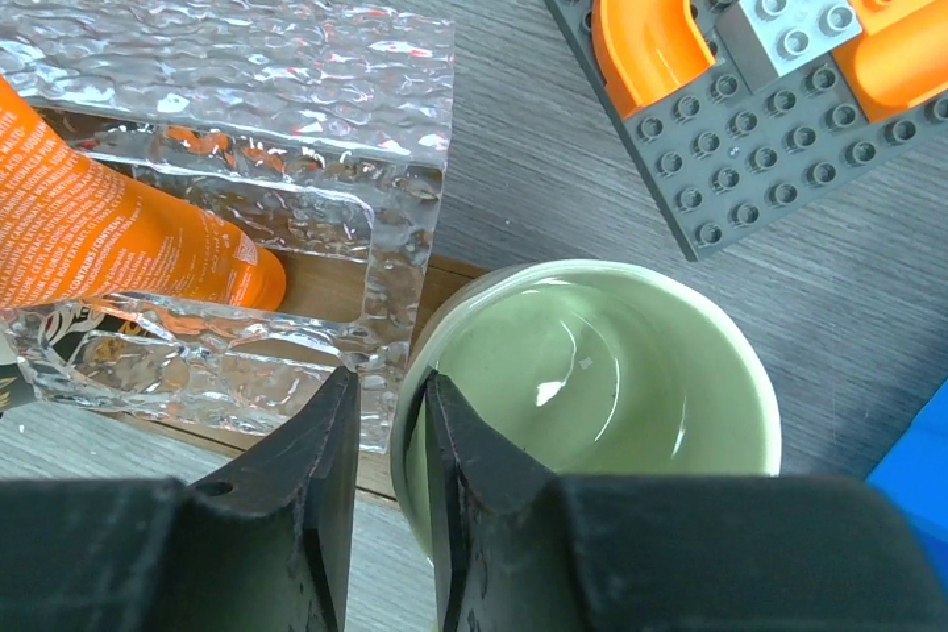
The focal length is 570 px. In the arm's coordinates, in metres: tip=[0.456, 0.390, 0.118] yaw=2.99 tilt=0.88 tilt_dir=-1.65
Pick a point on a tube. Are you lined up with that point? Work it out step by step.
Tube: at (36, 229)
Going straight down, the gripper lands at: (390, 382)
Gap right in the picture ≈ -0.053 m
Gap up in the picture ≈ 0.031 m
Picture right, in the arm's axes = (cos(yaw), sin(yaw)) = (cos(2.99), sin(2.99)) = (-0.989, 0.151)
Picture up, in the arm's axes = (-sin(yaw), cos(yaw)) = (-0.151, -0.989)
Move = gap right · picture right + gap up · picture up = -0.053 · (-0.989, 0.151) + 0.031 · (-0.151, -0.989) = (0.048, -0.039) m
New position = tip + move = (0.456, 0.390) + (0.048, -0.039) = (0.504, 0.351) m
Distance to move = √(0.048² + (-0.039)²) = 0.062 m
Lined up (within 0.02 m)? 0.062 ≥ 0.02, so no
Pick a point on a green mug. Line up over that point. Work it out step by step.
Green mug: at (598, 361)
Going straight down, the gripper lands at: (390, 382)
Gap right in the picture ≈ 0.066 m
Gap up in the picture ≈ 0.002 m
Picture right, in the arm's axes = (cos(yaw), sin(yaw)) = (cos(2.99), sin(2.99)) = (-0.989, 0.151)
Picture up, in the arm's axes = (-sin(yaw), cos(yaw)) = (-0.151, -0.989)
Move = gap right · picture right + gap up · picture up = 0.066 · (-0.989, 0.151) + 0.002 · (-0.151, -0.989) = (-0.066, 0.008) m
New position = tip + move = (0.456, 0.390) + (-0.066, 0.008) = (0.390, 0.398) m
Distance to move = √((-0.066)² + 0.008²) = 0.066 m
Lined up already (within 0.02 m)? 0.066 ≥ 0.02, so no
